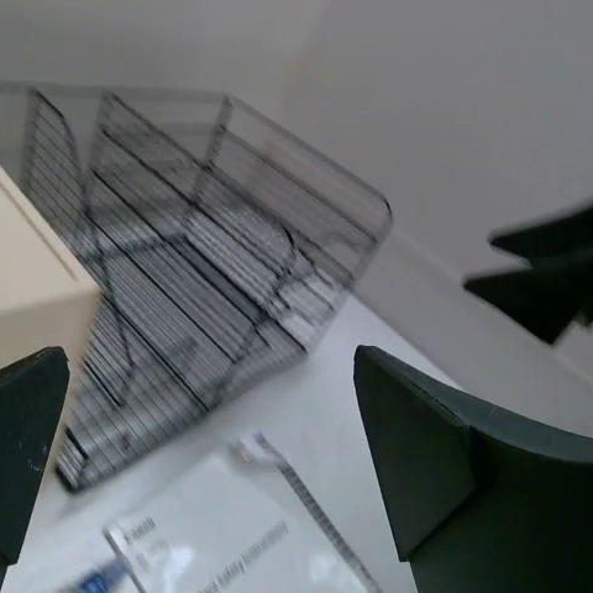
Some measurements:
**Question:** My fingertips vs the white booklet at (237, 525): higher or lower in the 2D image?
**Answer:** higher

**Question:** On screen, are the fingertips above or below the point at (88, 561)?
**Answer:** above

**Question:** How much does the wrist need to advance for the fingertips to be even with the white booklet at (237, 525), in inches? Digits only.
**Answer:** 2.0

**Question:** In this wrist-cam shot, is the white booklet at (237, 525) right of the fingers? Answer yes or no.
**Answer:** yes

